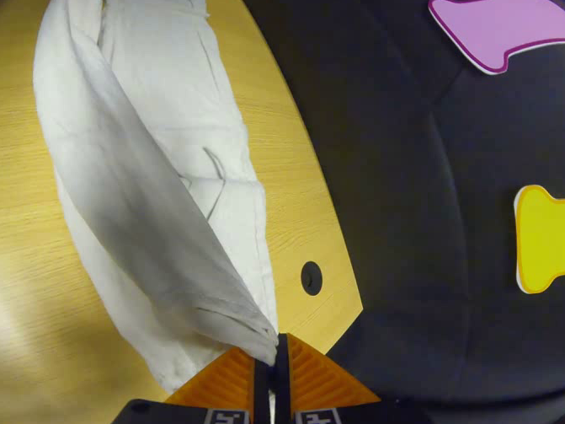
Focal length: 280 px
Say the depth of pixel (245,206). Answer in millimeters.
303 mm
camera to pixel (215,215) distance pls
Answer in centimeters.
26.6 cm
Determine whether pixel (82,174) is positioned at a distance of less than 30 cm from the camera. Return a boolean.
true
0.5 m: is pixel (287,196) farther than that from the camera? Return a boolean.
false
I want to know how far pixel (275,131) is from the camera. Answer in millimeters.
424 mm
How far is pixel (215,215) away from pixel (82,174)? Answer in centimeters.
14.2 cm
